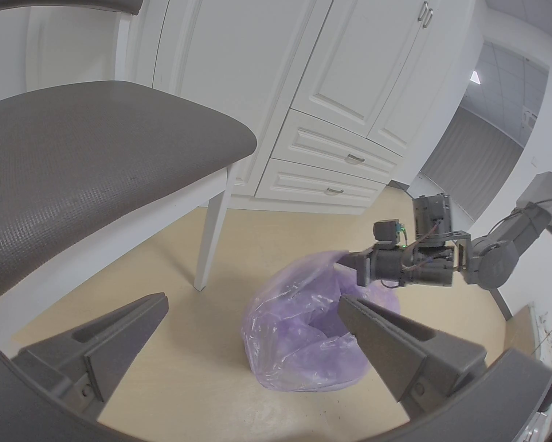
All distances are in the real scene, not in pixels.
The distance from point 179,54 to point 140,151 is 423 mm.
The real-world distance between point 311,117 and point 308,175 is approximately 244 mm.
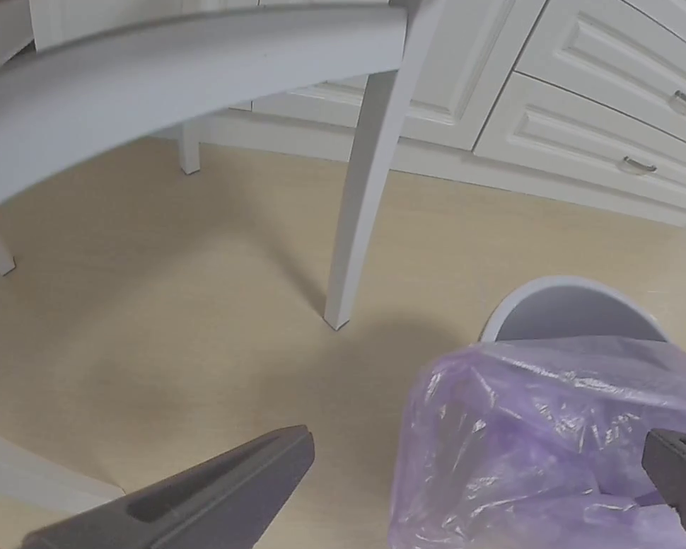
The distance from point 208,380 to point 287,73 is 371 mm.
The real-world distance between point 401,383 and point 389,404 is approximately 33 mm.
